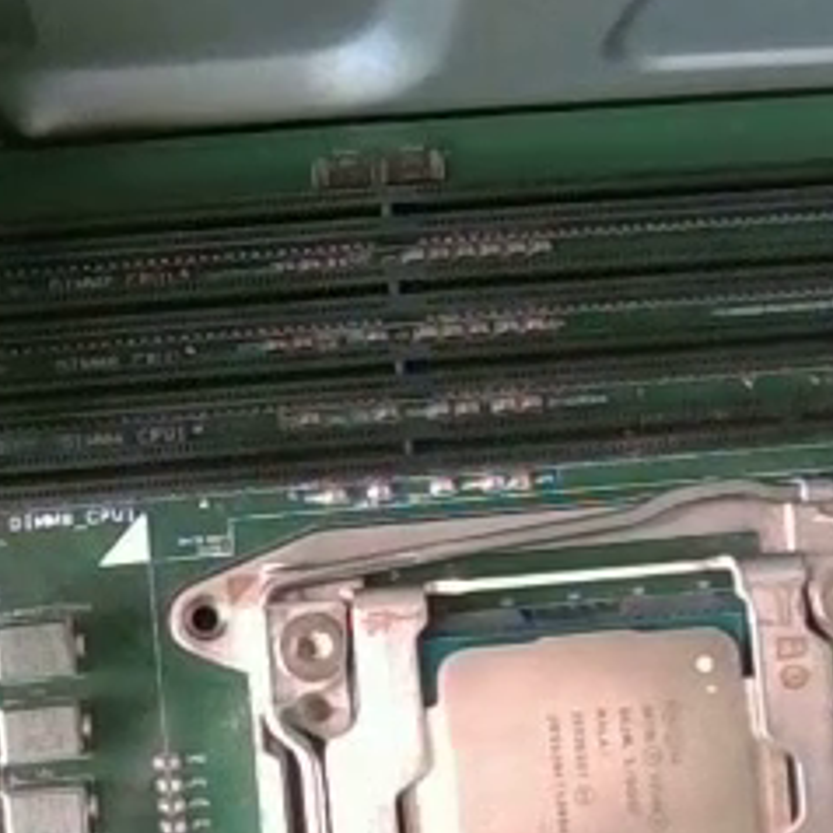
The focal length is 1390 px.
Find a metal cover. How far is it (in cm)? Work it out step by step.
Position in the image: (589, 824)
Edge pixels: (417, 818), (756, 799)
Span in the image = sqrt((756 - 417)^2 + (818 - 799)^2) = 340 px
Physical span: about 4.3 cm
Depth = focal length * physical span / span in the image = 1390 * 4.3 / 340 = 17.6 cm
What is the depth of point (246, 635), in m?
0.177
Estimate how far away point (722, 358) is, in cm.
18.0
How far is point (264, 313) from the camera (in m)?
0.177
